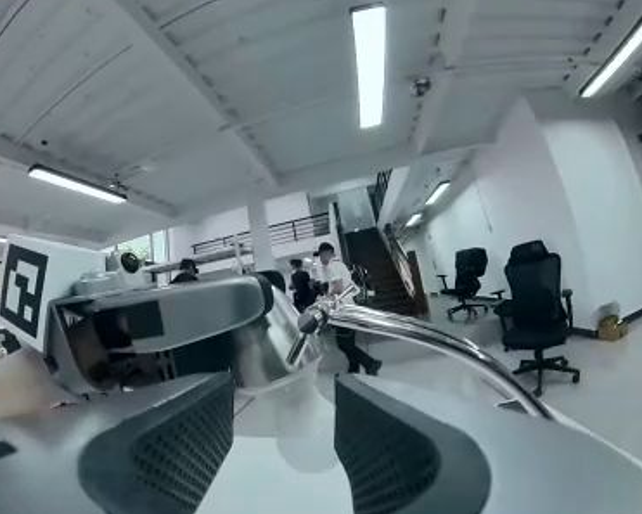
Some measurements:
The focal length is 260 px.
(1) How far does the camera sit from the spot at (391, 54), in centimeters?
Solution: 186.2 cm.
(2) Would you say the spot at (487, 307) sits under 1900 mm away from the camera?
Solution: No.
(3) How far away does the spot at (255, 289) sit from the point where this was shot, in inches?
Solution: 5.2 in.
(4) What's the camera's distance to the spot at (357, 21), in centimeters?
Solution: 115.9 cm.
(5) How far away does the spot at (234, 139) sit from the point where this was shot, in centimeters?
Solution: 231.7 cm.
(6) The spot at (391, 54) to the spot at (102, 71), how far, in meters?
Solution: 2.318 m.
